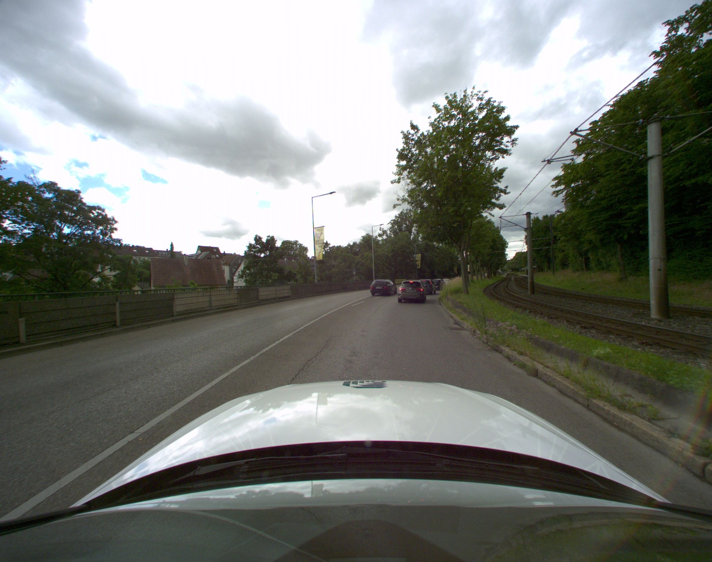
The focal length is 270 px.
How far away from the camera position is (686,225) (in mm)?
16225

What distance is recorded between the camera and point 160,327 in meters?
8.71

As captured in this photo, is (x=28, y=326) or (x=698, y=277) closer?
(x=28, y=326)

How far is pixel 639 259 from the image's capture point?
877 inches

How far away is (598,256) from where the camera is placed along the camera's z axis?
29779 mm

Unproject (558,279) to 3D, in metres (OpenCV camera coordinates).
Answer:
(26.02, 0.04, 35.01)

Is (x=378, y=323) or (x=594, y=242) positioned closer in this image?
(x=378, y=323)

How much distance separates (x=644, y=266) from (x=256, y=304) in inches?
1176

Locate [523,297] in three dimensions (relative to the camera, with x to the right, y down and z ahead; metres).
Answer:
(11.74, 1.26, 19.26)

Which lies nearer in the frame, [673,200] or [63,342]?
[63,342]

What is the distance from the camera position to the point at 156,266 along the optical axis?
46027mm

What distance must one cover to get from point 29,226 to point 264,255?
2020cm

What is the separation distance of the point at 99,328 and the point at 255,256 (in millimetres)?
24060

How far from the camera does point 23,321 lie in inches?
229

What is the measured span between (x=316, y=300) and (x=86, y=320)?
13.1m

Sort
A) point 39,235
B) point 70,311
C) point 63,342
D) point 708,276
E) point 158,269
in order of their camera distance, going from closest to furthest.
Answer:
point 63,342 → point 70,311 → point 39,235 → point 708,276 → point 158,269

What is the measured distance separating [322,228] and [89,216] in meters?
17.8

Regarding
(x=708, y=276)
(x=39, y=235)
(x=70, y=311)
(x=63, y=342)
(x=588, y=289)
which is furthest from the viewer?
(x=588, y=289)

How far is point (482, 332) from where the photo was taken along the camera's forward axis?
21.7 feet

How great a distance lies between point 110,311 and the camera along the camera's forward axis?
7.75 metres

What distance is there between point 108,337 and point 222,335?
2.88 m

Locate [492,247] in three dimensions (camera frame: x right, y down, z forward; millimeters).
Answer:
(33167, -7846, 66937)

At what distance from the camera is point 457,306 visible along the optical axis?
12.6m
